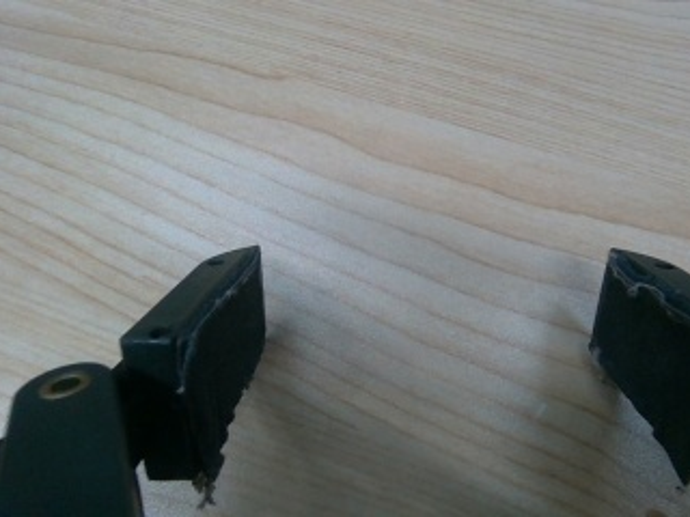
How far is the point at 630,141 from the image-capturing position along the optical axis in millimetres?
126

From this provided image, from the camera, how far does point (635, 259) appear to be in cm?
8.0

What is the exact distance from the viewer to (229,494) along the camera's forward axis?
9.3 cm

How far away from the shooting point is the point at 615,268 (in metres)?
0.081

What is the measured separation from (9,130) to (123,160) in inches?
1.50

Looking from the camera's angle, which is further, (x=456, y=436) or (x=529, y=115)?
(x=529, y=115)

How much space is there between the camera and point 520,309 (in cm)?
10.6

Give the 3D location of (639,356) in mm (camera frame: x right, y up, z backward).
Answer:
(49, -16, -74)

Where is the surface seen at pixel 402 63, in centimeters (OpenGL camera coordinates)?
(1.8, 6.2, -14.7)

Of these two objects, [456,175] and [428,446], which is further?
[456,175]

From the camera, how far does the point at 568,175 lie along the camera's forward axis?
0.122 m

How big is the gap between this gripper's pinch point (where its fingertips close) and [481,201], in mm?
29

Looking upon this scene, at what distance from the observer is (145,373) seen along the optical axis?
64 mm

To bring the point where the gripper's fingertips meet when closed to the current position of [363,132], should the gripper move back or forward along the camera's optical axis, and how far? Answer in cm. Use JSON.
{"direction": "forward", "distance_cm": 2.3}

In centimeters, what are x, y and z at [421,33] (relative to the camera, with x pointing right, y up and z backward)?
(2.6, 7.5, -15.3)

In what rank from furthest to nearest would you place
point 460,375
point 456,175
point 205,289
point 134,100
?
point 134,100 → point 456,175 → point 460,375 → point 205,289

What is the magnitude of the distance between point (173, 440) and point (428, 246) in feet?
0.236

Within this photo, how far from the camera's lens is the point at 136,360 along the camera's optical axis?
6.3 centimetres

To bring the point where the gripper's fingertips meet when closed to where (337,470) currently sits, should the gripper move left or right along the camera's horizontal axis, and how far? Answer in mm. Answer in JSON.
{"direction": "left", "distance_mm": 19}

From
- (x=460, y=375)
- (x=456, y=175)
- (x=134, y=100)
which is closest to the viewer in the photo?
(x=460, y=375)

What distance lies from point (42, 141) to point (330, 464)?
0.121m

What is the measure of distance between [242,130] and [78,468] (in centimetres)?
10.6

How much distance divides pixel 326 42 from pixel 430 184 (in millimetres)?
66

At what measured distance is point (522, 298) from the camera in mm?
107

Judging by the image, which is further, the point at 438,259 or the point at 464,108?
the point at 464,108

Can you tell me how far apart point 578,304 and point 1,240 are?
5.65 inches

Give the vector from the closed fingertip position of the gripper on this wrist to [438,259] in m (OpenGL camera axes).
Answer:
(0.005, 0.006, -0.002)
